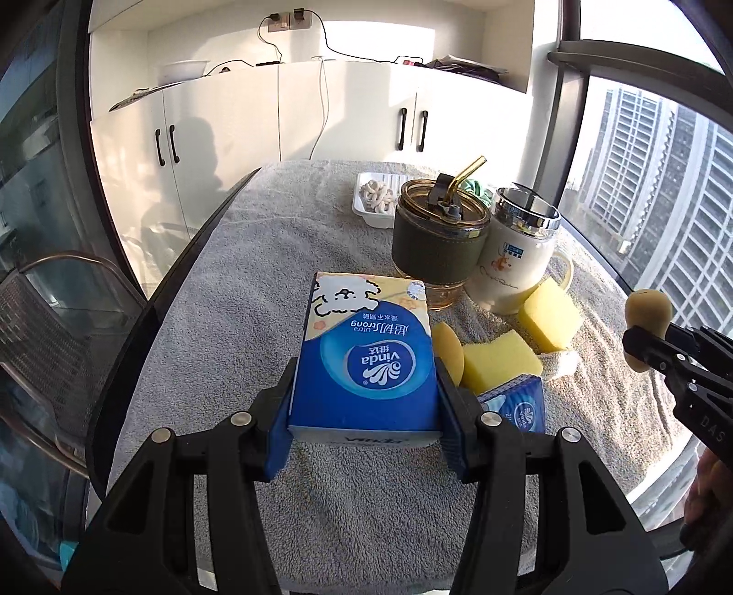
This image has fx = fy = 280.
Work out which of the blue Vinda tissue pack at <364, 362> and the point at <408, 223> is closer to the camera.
The blue Vinda tissue pack at <364, 362> is nearer the lens.

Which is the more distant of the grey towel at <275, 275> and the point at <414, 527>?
I think the grey towel at <275, 275>.

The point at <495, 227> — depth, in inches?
About 9.7 inches.

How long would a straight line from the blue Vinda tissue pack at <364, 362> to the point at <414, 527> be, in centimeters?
Roughly 13.7 centimeters.

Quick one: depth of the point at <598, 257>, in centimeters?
The depth is 43.0 centimeters.

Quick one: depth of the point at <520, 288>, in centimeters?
The camera is 25.8 centimeters from the point at <520, 288>.

